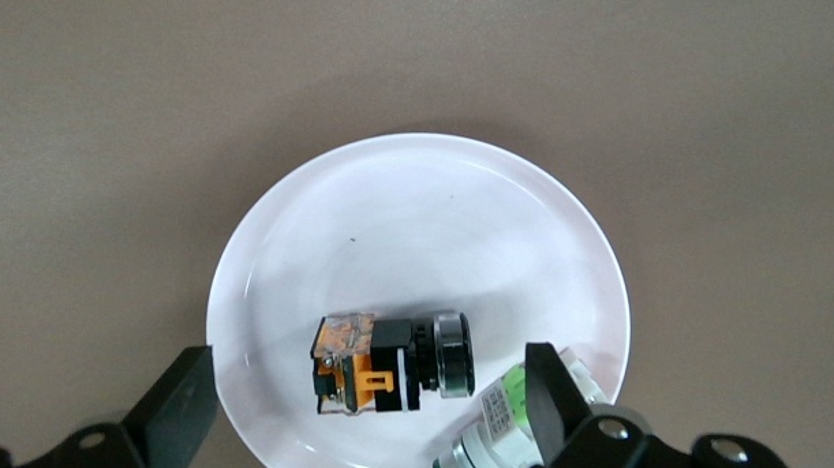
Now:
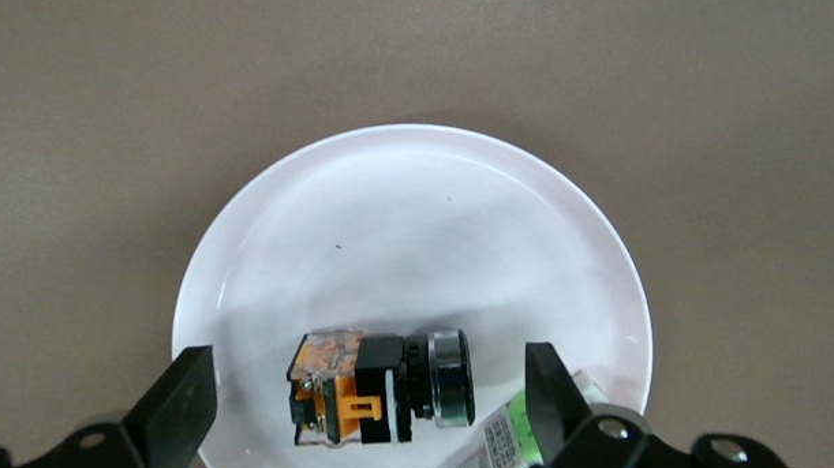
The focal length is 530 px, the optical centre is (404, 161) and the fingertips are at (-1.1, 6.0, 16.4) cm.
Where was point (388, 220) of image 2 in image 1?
[397, 216]
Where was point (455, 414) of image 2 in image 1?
[457, 386]
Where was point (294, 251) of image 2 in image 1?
[313, 244]
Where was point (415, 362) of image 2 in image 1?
[422, 341]
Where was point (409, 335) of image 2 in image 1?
[416, 317]
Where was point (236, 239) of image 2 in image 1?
[261, 235]
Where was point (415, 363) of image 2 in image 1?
[422, 342]
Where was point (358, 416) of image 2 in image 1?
[373, 389]
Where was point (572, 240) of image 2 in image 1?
[562, 235]
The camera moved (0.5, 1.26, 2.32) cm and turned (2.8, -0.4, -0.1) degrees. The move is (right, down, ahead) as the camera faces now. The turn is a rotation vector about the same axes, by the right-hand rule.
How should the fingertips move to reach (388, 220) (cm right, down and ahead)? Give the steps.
Same point in image 1: (397, 216)
Lens distortion: small
With the camera's turn undone = (397, 216) rotated by (-2.8, 0.4, 0.1) degrees = (401, 242)
Disparity in y = 242 - 220 = 22 px
Pixels from centre = 242 - 161 = 81 px
Depth = (focal length * move down - pixels from centre * move ahead) / disparity = (530 * 1.26 - 81 * 2.32) / 22 = (667.8 - 187.92) / 22 = 479.88 / 22 = 21.8 cm
Right of the camera = (x - centre x) * depth / focal length = (388 - 404) * 21.8 / 530 = -0.7 cm
Down from the camera = (y - centre y) * depth / focal length = (220 - 161) * 21.8 / 530 = 2.4 cm
From the fingertips = (right, down, depth) - fingertips = (-0.7, 2.4, 21.8) - (-1.1, 6.0, 16.4) = (0.4, -3.6, 5.4) cm
Would closing now pinch that exact spot? no
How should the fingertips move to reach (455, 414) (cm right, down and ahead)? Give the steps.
Same point in image 1: (457, 386)
Lens distortion: small
With the camera's turn undone = (457, 386) rotated by (-2.8, 0.4, 0.1) degrees = (462, 418)
Disparity in x = 462 - 455 = 7 px, too small to triangulate
Estimated depth: about 19.2 cm
Right of the camera = (x - centre x) * depth / focal length = (455 - 404) * 19.2 / 530 = 1.8 cm
Down from the camera = (y - centre y) * depth / focal length = (414 - 161) * 19.2 / 530 = 9.2 cm
From the fingertips = (right, down, depth) - fingertips = (1.8, 9.2, 19.2) - (-1.1, 6.0, 16.4) = (2.9, 3.2, 2.8) cm
Would closing now pinch that exact spot? no
